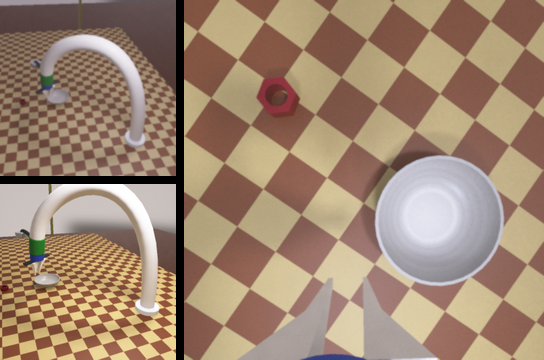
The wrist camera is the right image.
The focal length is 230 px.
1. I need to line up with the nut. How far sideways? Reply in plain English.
Probably 0.077 meters left.
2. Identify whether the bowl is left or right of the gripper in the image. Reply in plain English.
Right!
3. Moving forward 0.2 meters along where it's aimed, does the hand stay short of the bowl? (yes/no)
no
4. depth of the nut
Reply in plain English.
Looks like 0.218 meters.
